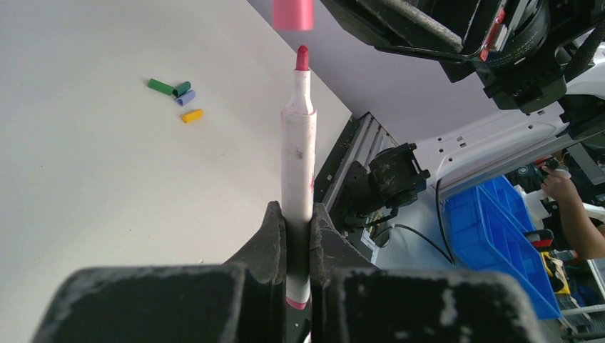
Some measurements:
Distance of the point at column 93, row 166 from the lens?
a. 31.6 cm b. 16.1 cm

a

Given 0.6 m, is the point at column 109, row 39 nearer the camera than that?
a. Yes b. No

a

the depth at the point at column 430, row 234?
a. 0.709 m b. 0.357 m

a

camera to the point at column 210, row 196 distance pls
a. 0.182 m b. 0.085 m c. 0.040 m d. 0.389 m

d

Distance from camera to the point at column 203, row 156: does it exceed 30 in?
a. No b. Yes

a

